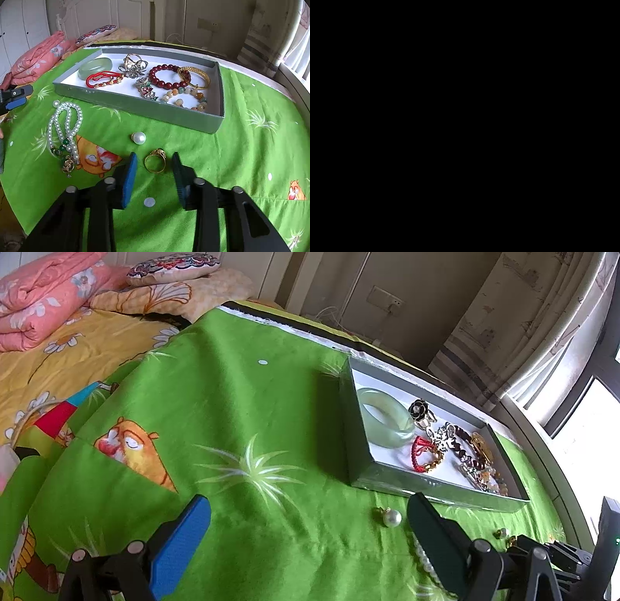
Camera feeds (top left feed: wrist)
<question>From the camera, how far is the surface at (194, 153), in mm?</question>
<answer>134 mm</answer>
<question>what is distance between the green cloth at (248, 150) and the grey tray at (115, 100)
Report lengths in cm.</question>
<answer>18.2 cm</answer>
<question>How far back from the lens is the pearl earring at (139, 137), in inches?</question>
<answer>5.3 in</answer>
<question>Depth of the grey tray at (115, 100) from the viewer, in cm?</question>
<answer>15.9 cm</answer>
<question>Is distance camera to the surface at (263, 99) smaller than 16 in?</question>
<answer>yep</answer>
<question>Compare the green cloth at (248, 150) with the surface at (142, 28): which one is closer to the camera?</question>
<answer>the green cloth at (248, 150)</answer>
